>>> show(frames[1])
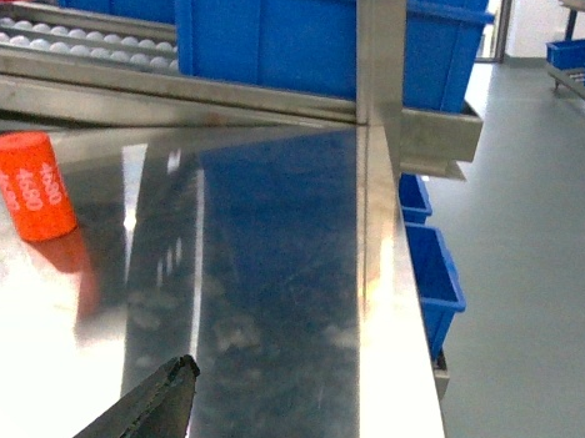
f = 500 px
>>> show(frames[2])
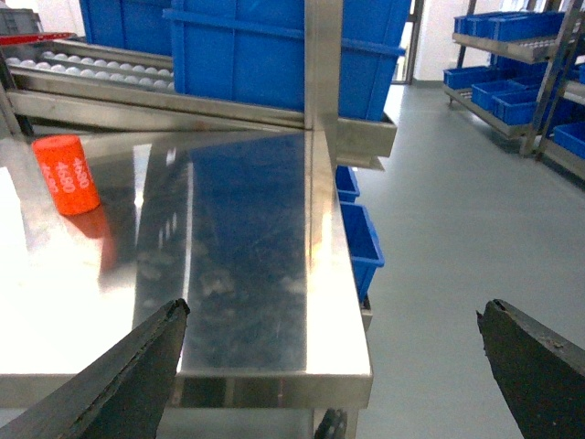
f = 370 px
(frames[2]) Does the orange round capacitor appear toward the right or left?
Left
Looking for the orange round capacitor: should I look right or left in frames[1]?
Left
